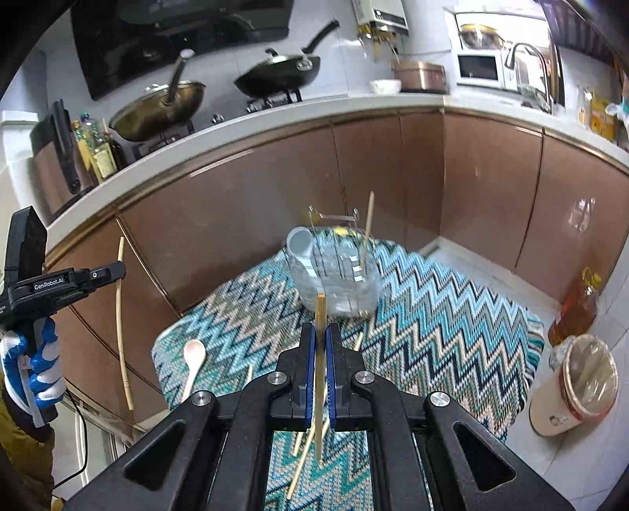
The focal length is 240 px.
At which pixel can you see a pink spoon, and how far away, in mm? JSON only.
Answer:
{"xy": [194, 354], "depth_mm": 379}

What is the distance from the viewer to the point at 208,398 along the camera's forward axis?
0.06 meters

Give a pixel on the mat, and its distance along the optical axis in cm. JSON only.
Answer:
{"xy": [432, 334], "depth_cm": 34.3}

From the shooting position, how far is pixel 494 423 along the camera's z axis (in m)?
0.19

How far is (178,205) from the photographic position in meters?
0.46

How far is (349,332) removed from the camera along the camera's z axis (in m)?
0.39

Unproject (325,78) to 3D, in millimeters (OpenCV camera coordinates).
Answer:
(52, -953, 1045)

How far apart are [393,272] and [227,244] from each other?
0.39 metres

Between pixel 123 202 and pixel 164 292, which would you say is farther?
pixel 164 292

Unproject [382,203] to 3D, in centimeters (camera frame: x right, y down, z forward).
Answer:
(23.7, -18.3, 82.0)

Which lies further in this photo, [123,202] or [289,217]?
[289,217]

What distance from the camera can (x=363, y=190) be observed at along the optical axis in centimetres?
74.6

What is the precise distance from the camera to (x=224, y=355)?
0.39 metres

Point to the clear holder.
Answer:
[338, 283]

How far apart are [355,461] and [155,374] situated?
2.222 ft

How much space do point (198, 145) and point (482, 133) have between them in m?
0.98

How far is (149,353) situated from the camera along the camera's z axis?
54.6 centimetres

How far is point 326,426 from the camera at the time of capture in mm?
261

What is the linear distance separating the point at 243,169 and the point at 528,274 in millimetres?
1164

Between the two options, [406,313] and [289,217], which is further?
[289,217]
